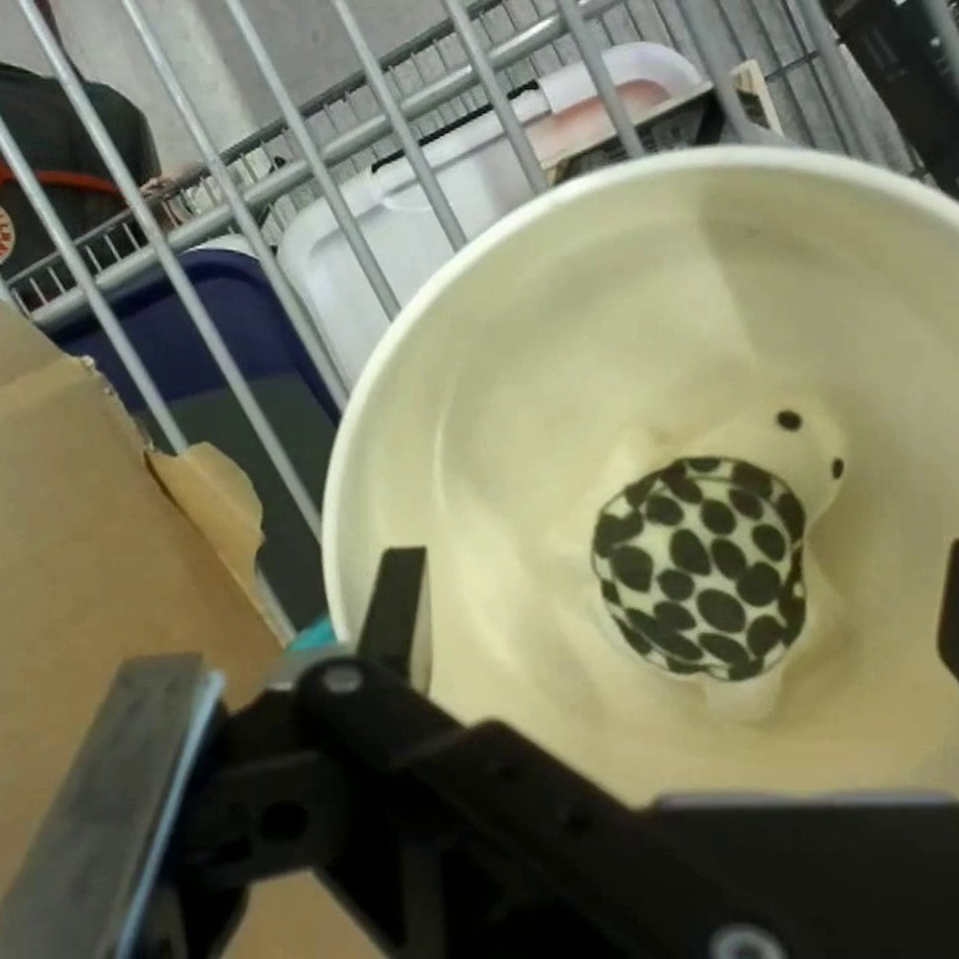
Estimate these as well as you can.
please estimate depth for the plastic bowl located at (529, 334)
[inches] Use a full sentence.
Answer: In camera coordinates, the plastic bowl located at (529, 334) has a depth of 7.1 inches.
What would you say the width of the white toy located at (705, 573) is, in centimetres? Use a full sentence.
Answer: The estimated width of the white toy located at (705, 573) is 4.6 centimetres.
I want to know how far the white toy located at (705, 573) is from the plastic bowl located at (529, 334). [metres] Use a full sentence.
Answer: The 3D distance between the white toy located at (705, 573) and the plastic bowl located at (529, 334) comes to 0.063 metres.
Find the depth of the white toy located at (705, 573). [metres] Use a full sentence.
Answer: The range from the camera to the white toy located at (705, 573) is 0.203 metres.
